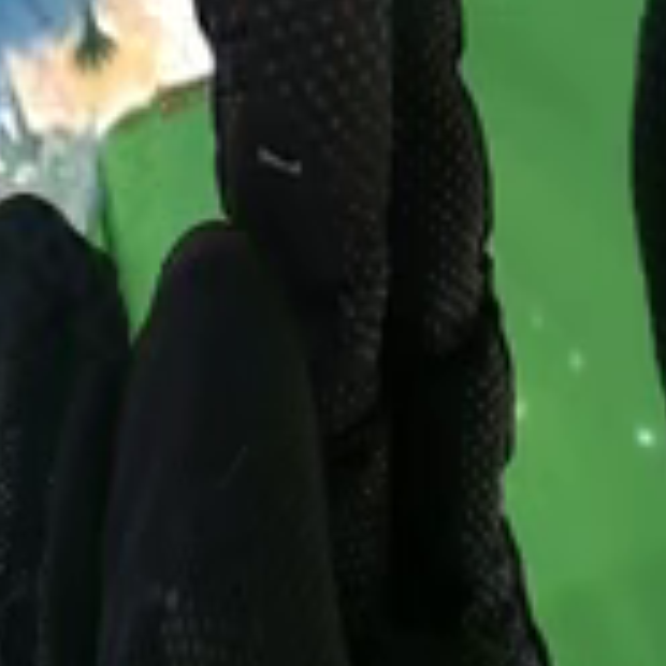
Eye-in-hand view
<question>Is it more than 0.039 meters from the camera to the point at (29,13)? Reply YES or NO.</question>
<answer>YES</answer>
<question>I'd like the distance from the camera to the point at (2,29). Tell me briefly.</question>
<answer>The camera is 0.085 meters from the point at (2,29).</answer>
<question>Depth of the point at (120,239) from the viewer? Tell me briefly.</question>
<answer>It's about 1.292 meters away.</answer>
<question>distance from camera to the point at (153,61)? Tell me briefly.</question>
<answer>0.170 meters from the camera.</answer>
